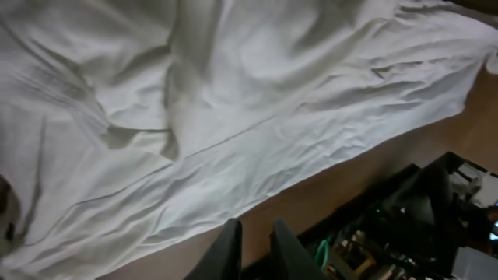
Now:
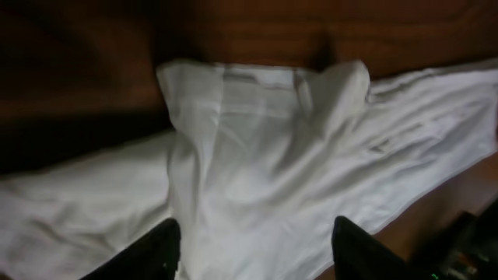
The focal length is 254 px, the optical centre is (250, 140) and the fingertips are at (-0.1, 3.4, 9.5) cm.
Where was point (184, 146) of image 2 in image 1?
out of view
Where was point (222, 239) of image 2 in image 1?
[221, 113]
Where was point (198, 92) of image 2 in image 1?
out of view
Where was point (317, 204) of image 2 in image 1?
[310, 114]
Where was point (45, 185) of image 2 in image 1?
out of view
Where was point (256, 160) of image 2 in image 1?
[279, 26]
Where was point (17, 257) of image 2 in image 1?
out of view
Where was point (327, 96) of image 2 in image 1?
out of view
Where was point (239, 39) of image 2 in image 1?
out of view
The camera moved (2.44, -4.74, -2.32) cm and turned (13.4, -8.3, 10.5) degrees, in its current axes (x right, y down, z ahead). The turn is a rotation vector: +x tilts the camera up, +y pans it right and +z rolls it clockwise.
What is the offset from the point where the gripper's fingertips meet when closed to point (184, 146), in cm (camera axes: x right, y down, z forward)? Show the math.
In image 1: out of view, so can't triangulate
Depth ~ 14.9 cm
Right of the camera = (x - centre x) * depth / focal length = (184 - 250) * 14.9 / 254 = -3.9 cm
Down from the camera = (y - centre y) * depth / focal length = (146 - 140) * 14.9 / 254 = 0.4 cm
Offset = (right, down, depth) - fingertips = (-3.9, 0.4, 14.9) - (-0.1, 3.4, 9.5) = (-3.8, -3.0, 5.4) cm
Between the fingers? no
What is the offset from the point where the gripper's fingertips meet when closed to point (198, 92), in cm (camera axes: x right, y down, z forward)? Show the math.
In image 1: out of view, so can't triangulate
Depth ~ 14.6 cm
Right of the camera = (x - centre x) * depth / focal length = (198 - 250) * 14.6 / 254 = -3.0 cm
Down from the camera = (y - centre y) * depth / focal length = (92 - 140) * 14.6 / 254 = -2.8 cm
Offset = (right, down, depth) - fingertips = (-3.0, -2.8, 14.6) - (-0.1, 3.4, 9.5) = (-2.9, -6.2, 5.1) cm
Between the fingers? no
